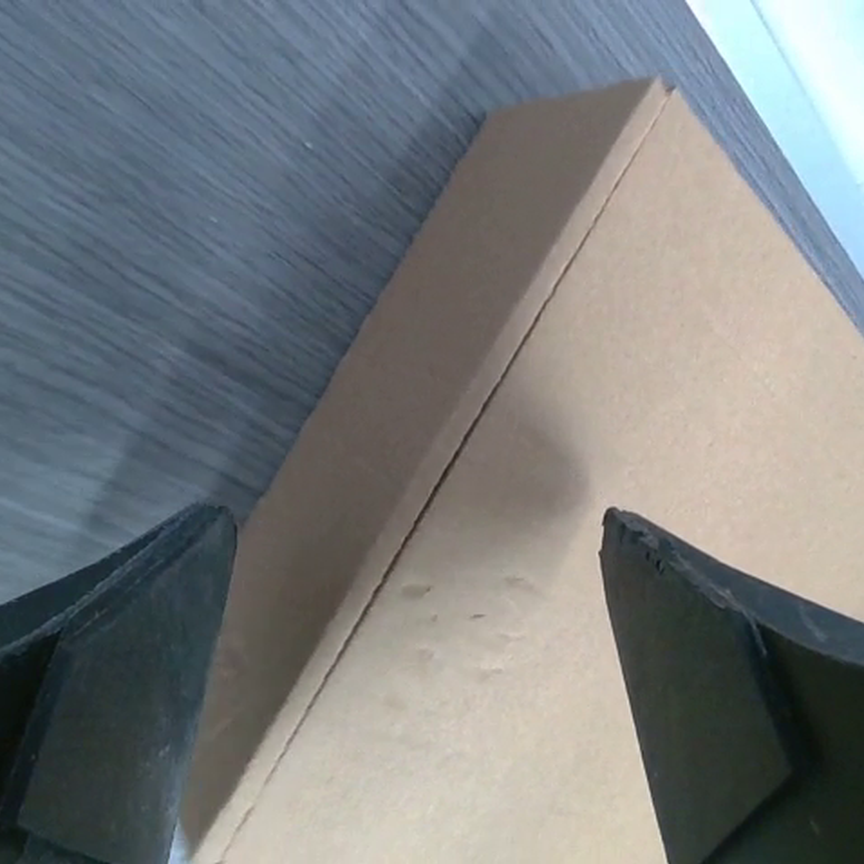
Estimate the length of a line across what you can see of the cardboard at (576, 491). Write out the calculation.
Actual size ~ 19.0 cm
Endpoints: (198, 786), (829, 295)
Size in pixels = sqrt((829 - 198)**2 + (786 - 295)**2) = 800 px
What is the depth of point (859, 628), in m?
0.083
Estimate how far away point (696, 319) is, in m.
0.159
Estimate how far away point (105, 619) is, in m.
0.091
